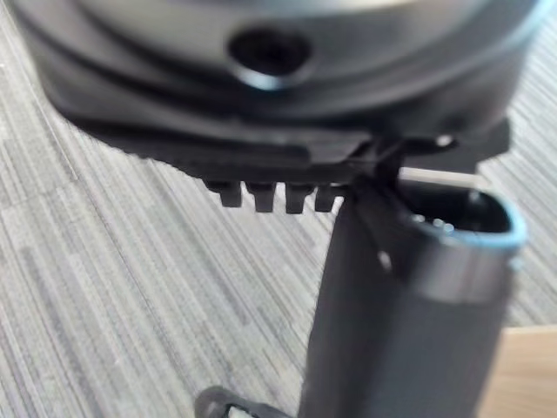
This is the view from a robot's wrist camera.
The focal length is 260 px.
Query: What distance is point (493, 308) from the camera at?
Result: Point (493, 308) sits about 4.3 centimetres away.
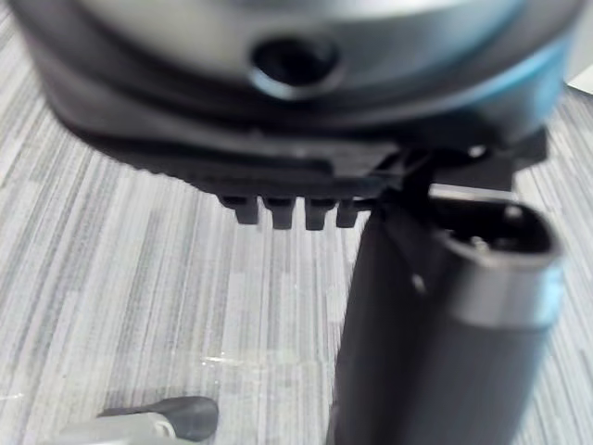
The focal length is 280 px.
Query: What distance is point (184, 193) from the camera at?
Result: Point (184, 193) sits about 65.3 centimetres away.
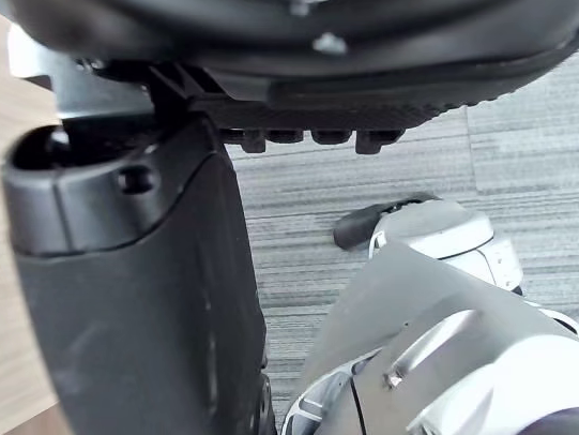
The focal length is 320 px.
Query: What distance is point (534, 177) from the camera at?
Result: Point (534, 177) sits about 55.3 centimetres away.
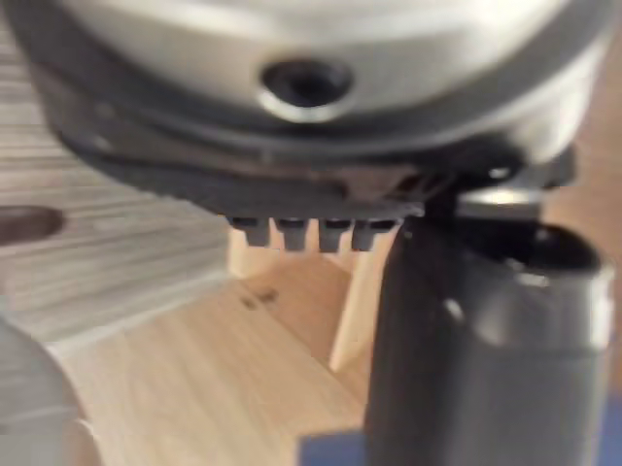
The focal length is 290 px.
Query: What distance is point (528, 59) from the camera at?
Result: Point (528, 59) sits about 4.1 centimetres away.
